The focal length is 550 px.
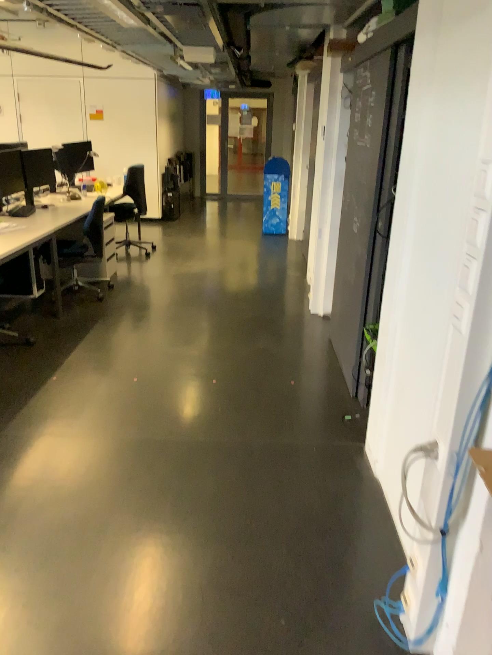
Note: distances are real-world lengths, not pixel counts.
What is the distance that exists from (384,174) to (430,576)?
1844 mm

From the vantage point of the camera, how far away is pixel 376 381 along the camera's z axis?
2592 mm

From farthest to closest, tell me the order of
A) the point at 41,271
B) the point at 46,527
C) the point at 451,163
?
the point at 41,271 → the point at 46,527 → the point at 451,163

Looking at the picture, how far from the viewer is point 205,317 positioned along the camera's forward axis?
4586mm

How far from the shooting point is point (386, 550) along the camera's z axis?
211 cm

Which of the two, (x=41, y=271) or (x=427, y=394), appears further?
(x=41, y=271)

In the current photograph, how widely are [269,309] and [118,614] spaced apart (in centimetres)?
328

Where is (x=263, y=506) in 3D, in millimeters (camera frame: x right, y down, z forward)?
(81, 798, 2332)

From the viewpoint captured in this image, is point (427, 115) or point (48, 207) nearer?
point (427, 115)

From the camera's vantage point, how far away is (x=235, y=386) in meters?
3.42

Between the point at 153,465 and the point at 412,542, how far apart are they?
1.31 metres

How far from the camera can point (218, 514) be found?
2.28m

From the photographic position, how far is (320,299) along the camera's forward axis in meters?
4.71

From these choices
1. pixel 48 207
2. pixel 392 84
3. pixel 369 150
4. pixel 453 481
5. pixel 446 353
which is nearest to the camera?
pixel 453 481

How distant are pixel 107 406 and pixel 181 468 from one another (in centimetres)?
75

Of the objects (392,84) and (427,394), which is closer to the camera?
(427,394)

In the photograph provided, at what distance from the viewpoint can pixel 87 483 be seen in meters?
2.44

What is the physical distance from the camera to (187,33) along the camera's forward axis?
436cm

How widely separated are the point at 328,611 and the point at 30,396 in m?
2.13

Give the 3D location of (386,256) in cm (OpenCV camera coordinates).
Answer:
(68, -31, 261)

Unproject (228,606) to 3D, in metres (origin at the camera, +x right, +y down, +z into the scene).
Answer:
(-0.06, 0.96, 1.83)

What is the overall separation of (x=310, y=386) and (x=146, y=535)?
159cm

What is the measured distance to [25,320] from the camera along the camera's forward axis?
14.5 feet
